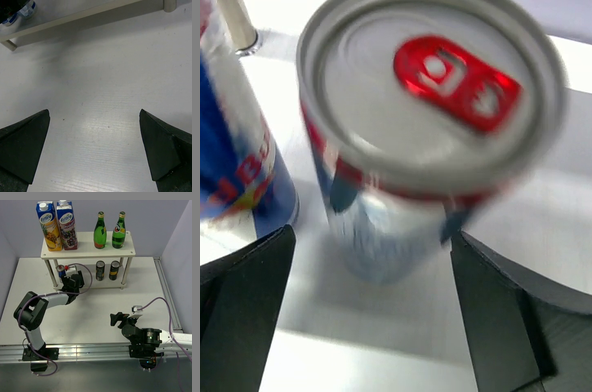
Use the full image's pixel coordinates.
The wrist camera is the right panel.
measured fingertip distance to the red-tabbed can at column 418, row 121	9.7 centimeters
